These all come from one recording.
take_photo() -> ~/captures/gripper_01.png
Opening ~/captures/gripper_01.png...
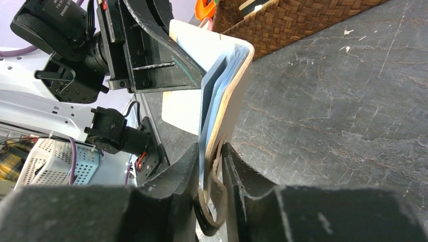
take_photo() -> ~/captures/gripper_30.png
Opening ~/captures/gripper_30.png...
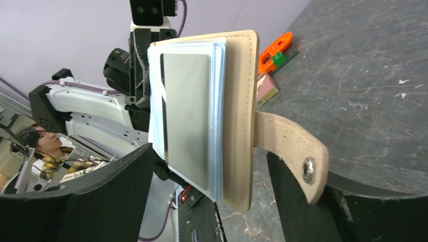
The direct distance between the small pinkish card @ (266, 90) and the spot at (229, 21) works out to 36.1 centimetres.
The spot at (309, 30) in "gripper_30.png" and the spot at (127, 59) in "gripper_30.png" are 49.3 centimetres apart.
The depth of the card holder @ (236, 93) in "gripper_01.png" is 13.5 centimetres.
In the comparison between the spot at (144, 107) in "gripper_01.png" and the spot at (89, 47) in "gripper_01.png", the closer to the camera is the spot at (89, 47) in "gripper_01.png".
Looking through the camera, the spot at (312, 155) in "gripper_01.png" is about 24.6 centimetres away.
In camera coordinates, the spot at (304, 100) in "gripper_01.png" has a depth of 27.9 centimetres.
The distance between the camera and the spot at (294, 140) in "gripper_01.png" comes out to 26.9 centimetres.
